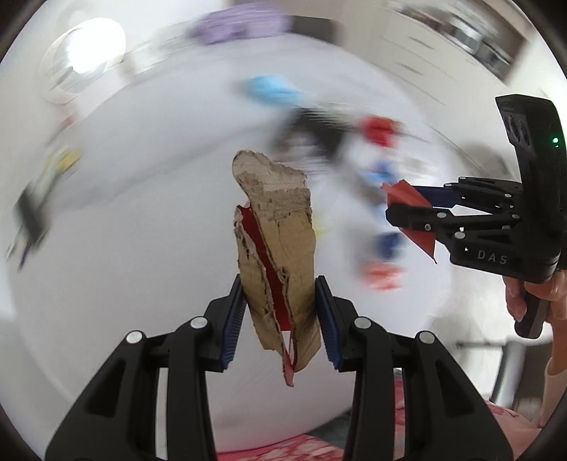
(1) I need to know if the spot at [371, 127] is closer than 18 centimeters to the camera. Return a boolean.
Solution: False
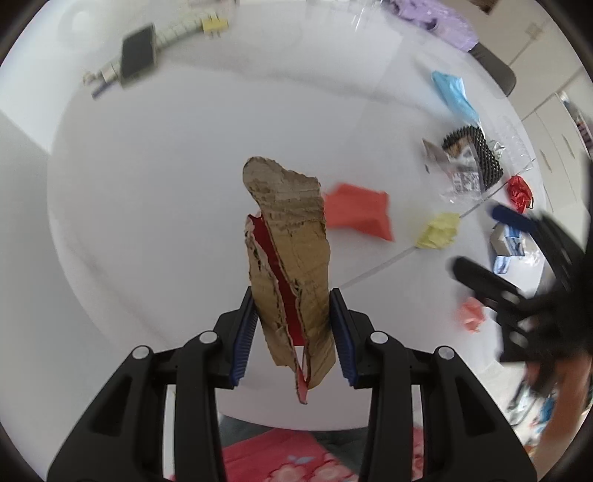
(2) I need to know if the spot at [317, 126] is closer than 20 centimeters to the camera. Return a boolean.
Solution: False
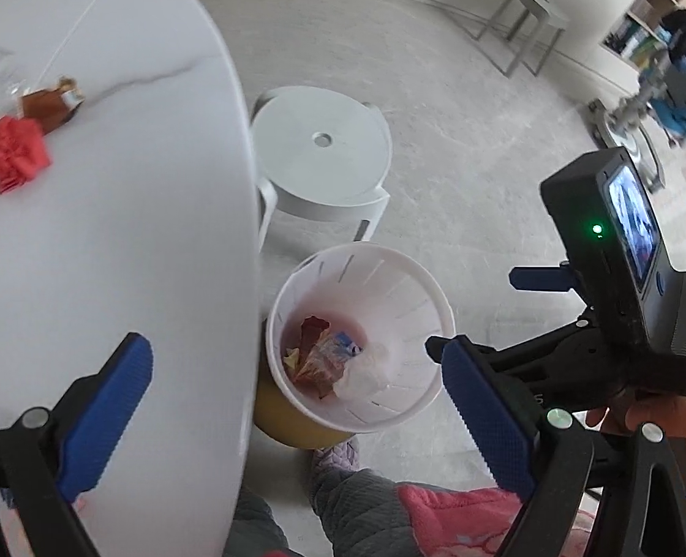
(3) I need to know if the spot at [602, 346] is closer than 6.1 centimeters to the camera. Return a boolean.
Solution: False
